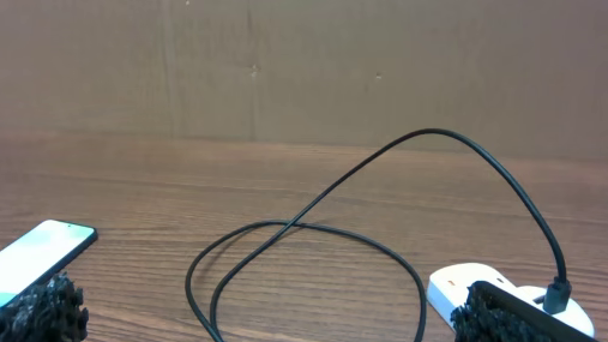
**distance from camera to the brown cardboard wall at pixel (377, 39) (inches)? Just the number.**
22.0

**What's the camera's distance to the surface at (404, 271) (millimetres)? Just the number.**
380

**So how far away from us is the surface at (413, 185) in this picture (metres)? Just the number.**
0.527

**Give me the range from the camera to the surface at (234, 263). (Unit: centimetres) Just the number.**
38.4

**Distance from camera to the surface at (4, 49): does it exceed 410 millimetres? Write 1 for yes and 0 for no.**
1

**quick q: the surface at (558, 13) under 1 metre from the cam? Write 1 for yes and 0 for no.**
1

